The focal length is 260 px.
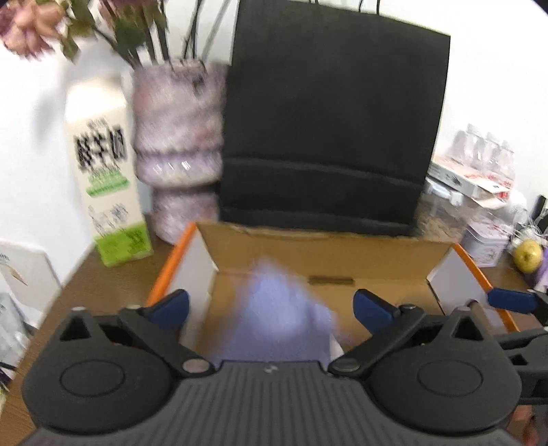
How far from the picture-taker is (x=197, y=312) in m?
0.232

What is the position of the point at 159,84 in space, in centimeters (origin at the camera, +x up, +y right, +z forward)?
(15.0, -11.8, 21.8)

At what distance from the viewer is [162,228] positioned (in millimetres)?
332

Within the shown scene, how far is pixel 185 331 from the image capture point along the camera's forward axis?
20.3cm

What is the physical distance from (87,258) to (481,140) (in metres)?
0.708

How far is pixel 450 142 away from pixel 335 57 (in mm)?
302

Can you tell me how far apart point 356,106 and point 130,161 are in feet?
0.855

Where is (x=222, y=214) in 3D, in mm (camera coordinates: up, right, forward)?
(17, -63, 322)

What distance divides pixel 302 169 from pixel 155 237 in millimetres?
232

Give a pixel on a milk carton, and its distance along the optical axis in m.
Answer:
[110,185], 0.247 m

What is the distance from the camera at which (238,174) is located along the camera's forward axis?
0.295m

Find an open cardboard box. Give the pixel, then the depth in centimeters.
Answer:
(308, 240), 27.4 centimeters

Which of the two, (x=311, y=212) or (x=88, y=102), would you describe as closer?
(x=88, y=102)

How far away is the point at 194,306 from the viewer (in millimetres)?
230

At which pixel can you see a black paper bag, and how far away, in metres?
[329,130], 0.267 metres

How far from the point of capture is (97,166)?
228mm

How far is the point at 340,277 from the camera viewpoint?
11.95 inches

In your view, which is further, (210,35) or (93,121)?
(210,35)

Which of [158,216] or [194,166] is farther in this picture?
[158,216]

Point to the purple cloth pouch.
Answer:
(277,319)

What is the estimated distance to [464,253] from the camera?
0.820 feet
